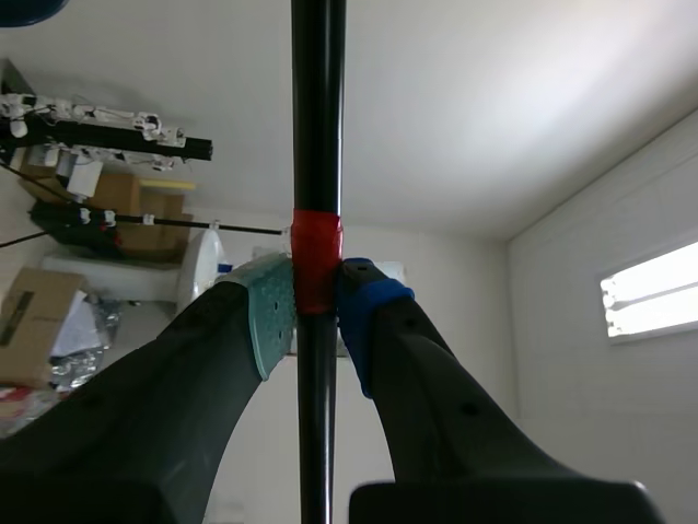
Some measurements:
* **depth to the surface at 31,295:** 72.6 inches
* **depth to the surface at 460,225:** 105.2 inches
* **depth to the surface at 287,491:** 89.6 inches
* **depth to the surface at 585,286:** 82.1 inches
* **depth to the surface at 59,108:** 62.7 inches
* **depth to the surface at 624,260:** 72.8 inches
